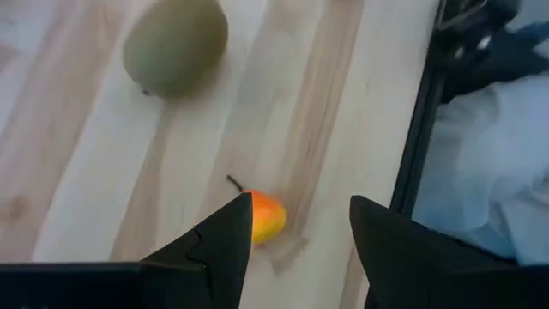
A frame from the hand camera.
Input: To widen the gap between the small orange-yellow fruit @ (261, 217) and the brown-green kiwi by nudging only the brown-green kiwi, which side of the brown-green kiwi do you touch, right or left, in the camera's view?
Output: right
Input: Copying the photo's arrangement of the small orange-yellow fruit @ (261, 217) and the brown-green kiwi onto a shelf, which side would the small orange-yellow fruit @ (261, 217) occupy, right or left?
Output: right
